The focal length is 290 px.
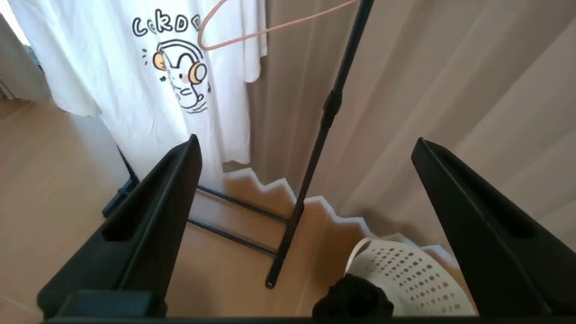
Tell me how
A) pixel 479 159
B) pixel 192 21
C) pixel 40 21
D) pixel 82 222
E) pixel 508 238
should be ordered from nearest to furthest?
pixel 508 238
pixel 40 21
pixel 192 21
pixel 479 159
pixel 82 222

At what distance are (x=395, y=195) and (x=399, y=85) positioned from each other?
1.577 feet

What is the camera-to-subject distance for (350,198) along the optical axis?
46.80 inches

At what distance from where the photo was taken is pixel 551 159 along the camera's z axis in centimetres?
74.3

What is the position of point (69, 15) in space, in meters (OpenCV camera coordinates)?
(-0.393, -0.266, 0.523)

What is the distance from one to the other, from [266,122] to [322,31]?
373 millimetres

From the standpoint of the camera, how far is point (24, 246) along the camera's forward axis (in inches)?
42.19

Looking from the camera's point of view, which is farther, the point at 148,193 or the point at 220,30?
the point at 220,30

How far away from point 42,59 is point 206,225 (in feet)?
2.821

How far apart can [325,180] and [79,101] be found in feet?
2.958

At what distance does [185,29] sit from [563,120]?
874mm

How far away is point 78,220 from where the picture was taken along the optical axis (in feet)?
3.798

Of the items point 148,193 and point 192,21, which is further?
point 192,21

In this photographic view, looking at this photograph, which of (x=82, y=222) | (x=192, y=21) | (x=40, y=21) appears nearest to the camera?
(x=40, y=21)

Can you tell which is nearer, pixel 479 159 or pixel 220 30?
pixel 220 30

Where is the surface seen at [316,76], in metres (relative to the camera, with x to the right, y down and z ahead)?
(0.089, -0.246, 0.837)

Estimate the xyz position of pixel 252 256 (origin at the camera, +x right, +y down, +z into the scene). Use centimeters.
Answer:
(-13.7, 39.3, 120.8)

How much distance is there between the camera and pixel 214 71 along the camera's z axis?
739 millimetres

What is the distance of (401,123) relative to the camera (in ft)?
2.712

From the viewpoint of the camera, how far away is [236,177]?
4.652ft

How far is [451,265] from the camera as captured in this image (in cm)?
125.2

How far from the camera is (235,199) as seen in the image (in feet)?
4.344

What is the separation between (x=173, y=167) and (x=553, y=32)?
29.02 inches
